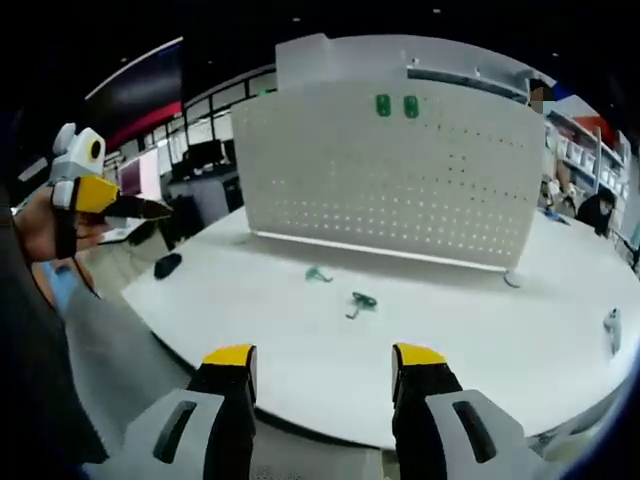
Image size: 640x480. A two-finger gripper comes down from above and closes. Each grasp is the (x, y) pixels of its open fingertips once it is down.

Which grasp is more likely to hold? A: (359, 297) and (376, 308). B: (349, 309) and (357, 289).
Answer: B

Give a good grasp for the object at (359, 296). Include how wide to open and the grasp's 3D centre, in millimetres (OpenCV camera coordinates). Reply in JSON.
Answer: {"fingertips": [[354, 311], [364, 290]], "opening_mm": 53, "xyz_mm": [60, 87, 341]}

